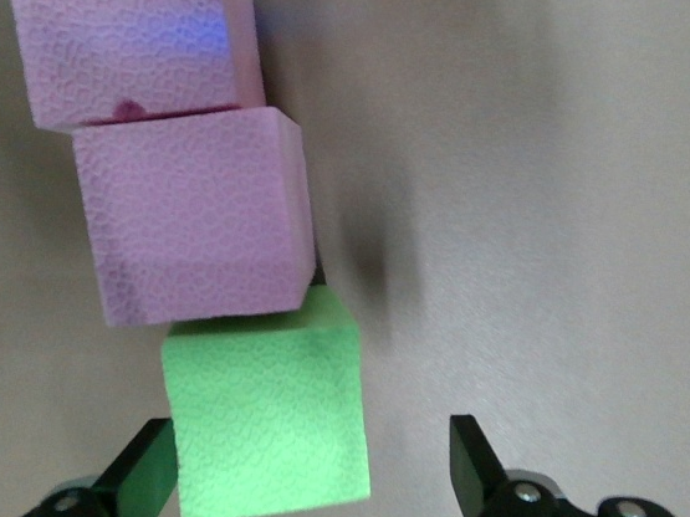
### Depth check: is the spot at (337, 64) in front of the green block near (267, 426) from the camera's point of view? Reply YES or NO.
NO

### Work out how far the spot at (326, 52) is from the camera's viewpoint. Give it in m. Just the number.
0.186

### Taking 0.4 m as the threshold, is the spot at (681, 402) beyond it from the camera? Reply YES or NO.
NO

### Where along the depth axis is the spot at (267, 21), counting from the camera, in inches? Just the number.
7.3

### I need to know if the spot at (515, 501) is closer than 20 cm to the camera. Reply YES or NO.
YES

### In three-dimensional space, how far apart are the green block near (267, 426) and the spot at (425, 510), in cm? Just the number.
11.3

